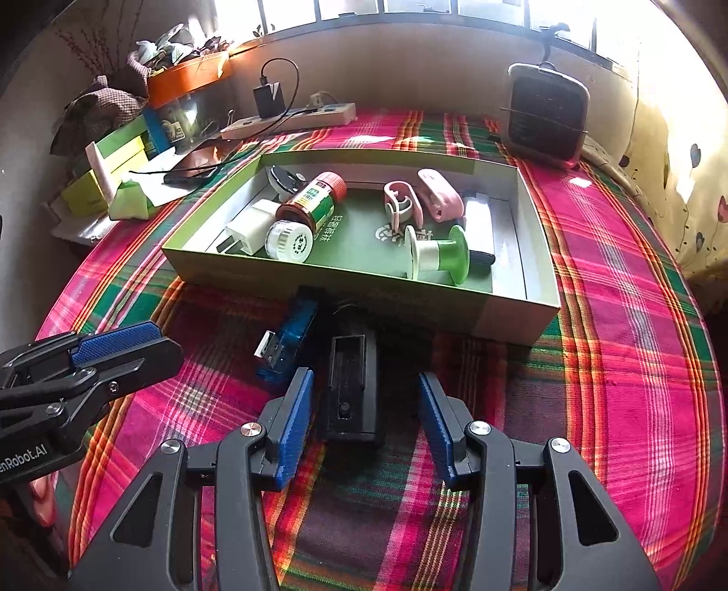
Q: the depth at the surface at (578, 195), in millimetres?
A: 231
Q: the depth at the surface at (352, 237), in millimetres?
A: 193
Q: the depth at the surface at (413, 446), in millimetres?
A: 108
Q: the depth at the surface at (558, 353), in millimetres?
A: 126
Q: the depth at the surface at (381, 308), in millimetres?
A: 134
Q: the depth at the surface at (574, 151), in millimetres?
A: 237
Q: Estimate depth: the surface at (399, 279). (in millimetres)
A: 117
